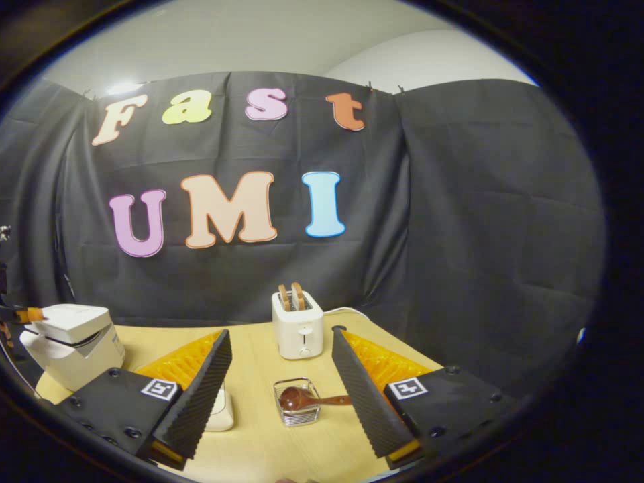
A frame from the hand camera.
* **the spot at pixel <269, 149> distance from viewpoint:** 0.761 meters
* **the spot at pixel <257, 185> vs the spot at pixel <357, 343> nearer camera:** the spot at pixel <357, 343>
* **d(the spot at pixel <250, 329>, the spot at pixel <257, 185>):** 0.595 meters
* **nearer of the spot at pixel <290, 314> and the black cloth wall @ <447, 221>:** the spot at pixel <290, 314>
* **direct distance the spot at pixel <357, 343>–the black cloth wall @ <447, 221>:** 0.875 meters
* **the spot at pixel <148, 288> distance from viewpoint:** 0.618 meters
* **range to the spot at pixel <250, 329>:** 0.653 meters
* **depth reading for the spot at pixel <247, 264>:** 0.761 meters
